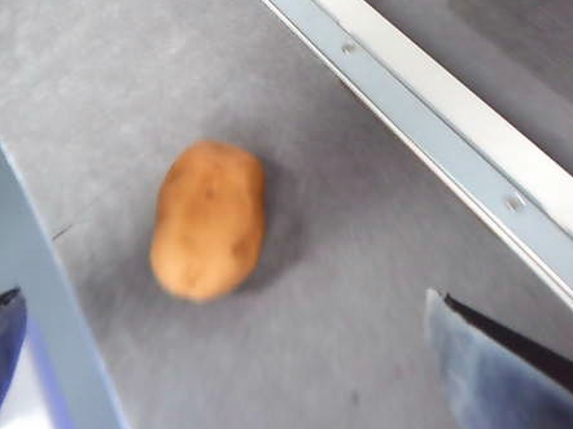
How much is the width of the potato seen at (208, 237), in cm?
6 cm
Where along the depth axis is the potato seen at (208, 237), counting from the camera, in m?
0.30 m
